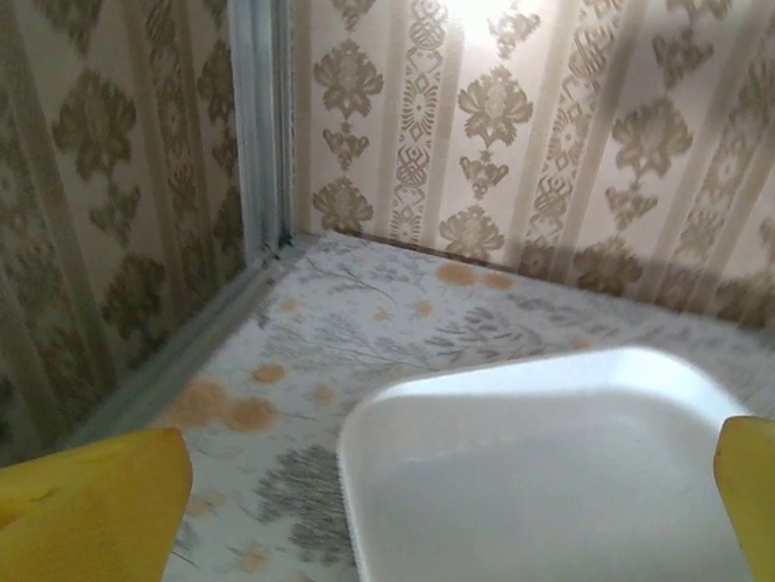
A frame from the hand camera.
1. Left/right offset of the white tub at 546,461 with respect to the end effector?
right by 6.7 centimeters
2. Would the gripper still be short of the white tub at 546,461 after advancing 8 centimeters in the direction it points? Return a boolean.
true
